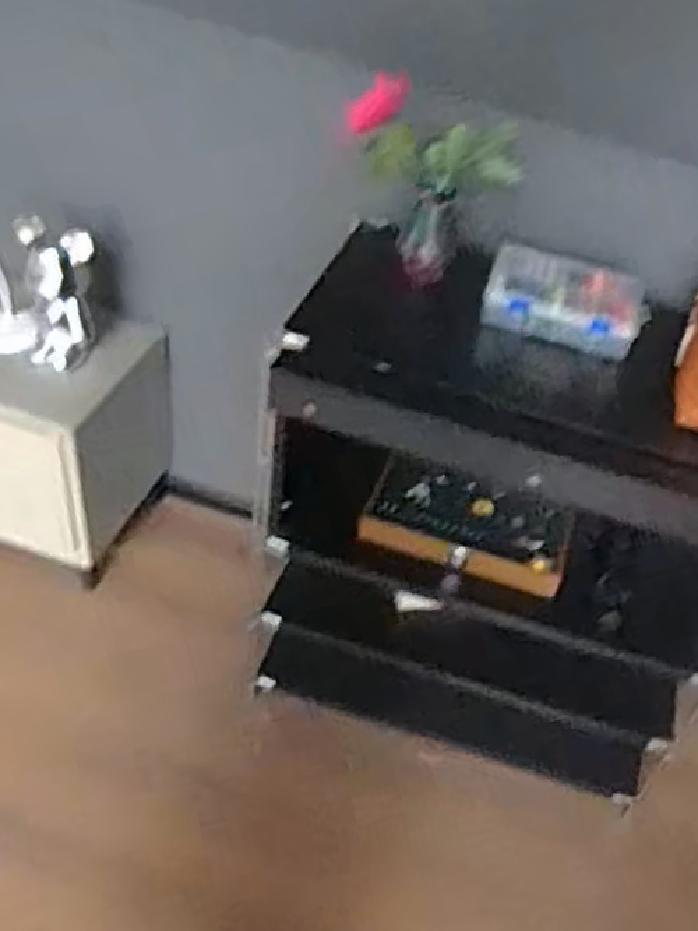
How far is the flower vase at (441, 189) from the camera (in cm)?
136.0
